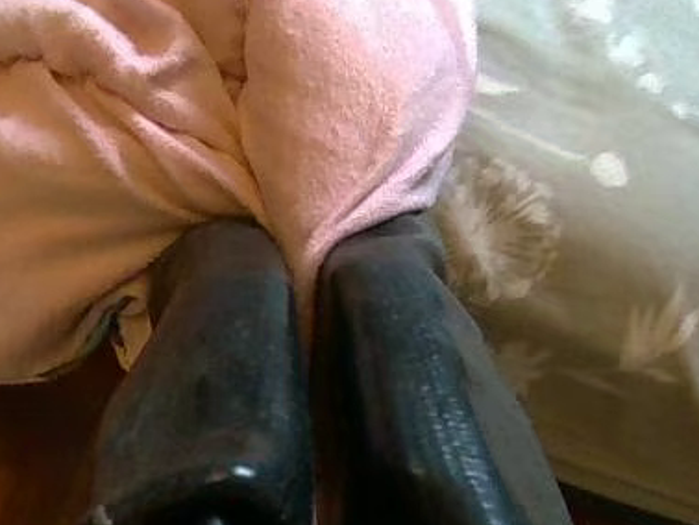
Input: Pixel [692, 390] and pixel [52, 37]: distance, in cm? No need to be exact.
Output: They're about 44 centimetres apart.
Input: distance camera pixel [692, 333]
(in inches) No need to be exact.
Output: Around 17 inches.
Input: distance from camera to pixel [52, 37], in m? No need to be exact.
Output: It's 0.09 metres away.
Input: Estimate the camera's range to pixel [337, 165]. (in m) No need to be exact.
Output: 0.08 metres.
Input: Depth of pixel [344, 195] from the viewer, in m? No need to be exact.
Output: Somewhere near 0.08 metres.
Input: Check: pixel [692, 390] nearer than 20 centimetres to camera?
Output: no
